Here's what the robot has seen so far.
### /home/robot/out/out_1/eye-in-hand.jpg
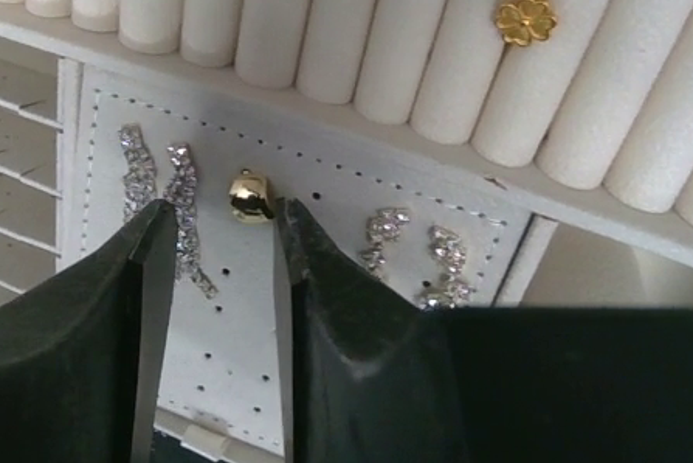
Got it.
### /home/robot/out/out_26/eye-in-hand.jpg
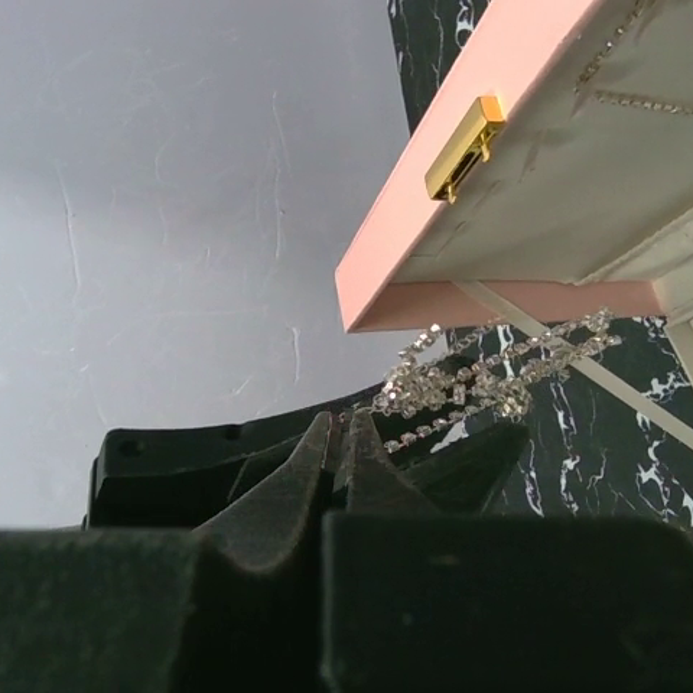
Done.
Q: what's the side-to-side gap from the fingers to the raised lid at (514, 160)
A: 5.1 cm to the right
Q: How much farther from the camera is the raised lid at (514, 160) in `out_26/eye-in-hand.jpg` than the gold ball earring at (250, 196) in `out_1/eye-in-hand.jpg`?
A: 3.9 cm
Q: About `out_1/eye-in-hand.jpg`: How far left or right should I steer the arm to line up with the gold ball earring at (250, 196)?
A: 0.7 cm to the right
